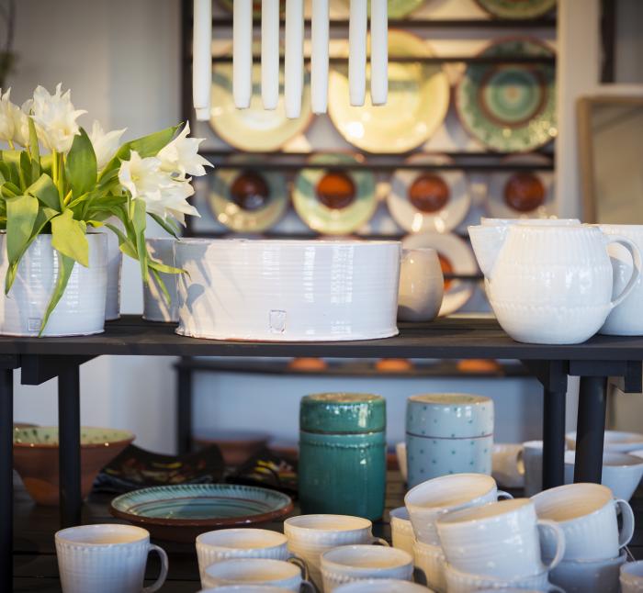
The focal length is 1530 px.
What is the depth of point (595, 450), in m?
1.777
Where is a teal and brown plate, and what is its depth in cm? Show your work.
Location: (199, 508)
Edge pixels: (111, 511), (291, 504)
Apparent span = √((291 - 111)² + (511 - 504)²) = 180 px
Real span ≈ 23.4 cm
Depth = focal length · real span / apparent span = 1530 · 23.4 / 180 = 198.9 cm
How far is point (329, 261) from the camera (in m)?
1.707
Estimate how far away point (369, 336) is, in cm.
173.3
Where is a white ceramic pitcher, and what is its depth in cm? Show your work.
Location: (549, 279)
Edge pixels: (479, 264), (628, 294)
Apparent span = √((628 - 479)² + (294 - 264)²) = 152 px
Real span ≈ 16.9 cm
Depth = focal length · real span / apparent span = 1530 · 16.9 / 152 = 170.1 cm
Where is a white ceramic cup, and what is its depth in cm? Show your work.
Location: (498, 540)
Edge pixels: (440, 536), (564, 542)
Apparent span = √((564 - 440)² + (542 - 536)²) = 124 px
Real span ≈ 12.5 cm
Depth = focal length · real span / apparent span = 1530 · 12.5 / 124 = 154.2 cm
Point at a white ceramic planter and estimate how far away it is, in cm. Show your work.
Location: (288, 288)
Edge pixels: (178, 288), (397, 290)
Apparent span = √((397 - 178)² + (290 - 288)²) = 219 px
Real span ≈ 24.5 cm
Depth = focal length · real span / apparent span = 1530 · 24.5 / 219 = 171.2 cm
